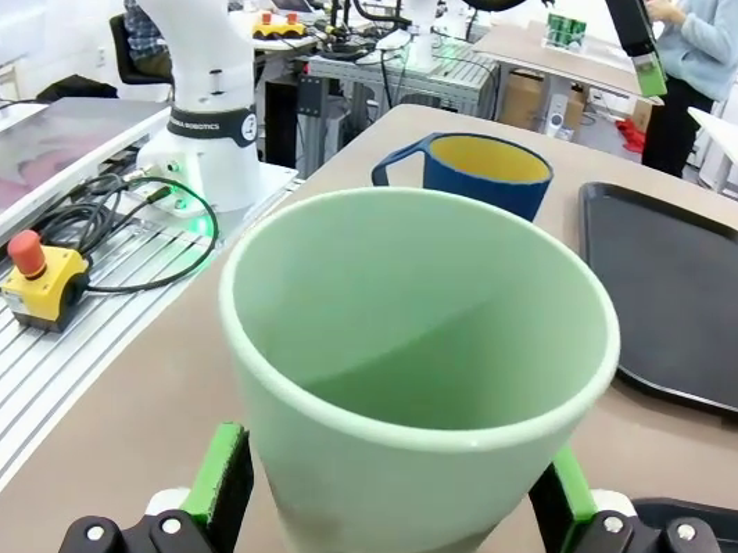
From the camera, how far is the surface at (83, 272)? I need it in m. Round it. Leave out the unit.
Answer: 0.51
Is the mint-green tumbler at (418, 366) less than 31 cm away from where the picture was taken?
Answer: Yes
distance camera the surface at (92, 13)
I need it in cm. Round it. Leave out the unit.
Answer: 230
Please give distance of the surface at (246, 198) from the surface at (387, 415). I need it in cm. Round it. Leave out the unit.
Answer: 59
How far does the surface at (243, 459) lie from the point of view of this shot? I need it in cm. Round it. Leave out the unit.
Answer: 12
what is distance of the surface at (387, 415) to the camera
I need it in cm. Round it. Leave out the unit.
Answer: 15
